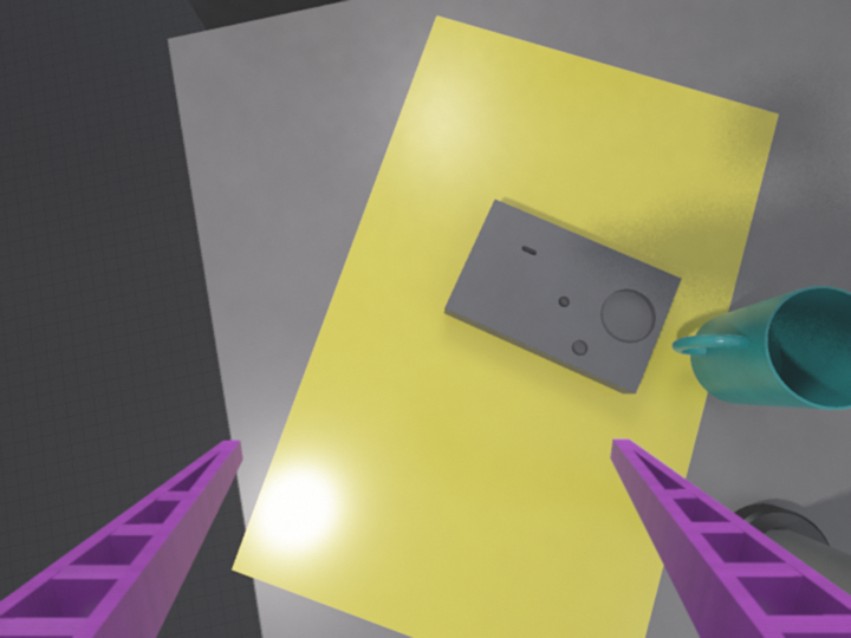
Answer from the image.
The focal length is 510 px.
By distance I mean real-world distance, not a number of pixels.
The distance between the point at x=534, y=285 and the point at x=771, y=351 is 23.1 cm.
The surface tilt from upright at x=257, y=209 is 90 deg.
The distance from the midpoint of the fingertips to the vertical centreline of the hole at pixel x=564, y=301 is 15.0 cm.
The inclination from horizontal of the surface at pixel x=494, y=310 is 0 deg.
